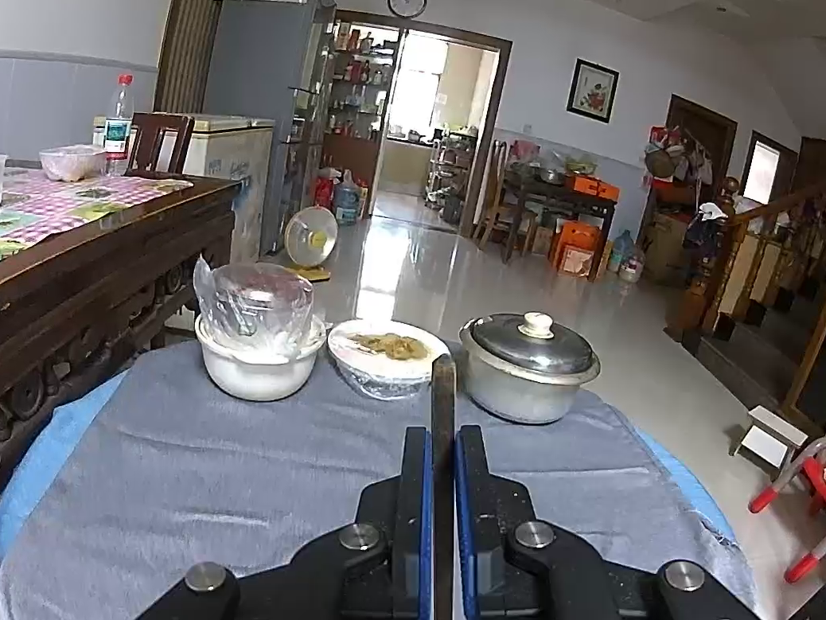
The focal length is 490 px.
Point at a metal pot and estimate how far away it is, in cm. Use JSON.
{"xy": [526, 366], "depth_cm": 66.8}
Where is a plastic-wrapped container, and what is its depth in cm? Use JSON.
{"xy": [71, 161], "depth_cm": 73.6}
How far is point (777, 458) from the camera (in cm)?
166.4
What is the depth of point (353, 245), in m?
3.745
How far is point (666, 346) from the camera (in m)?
3.059
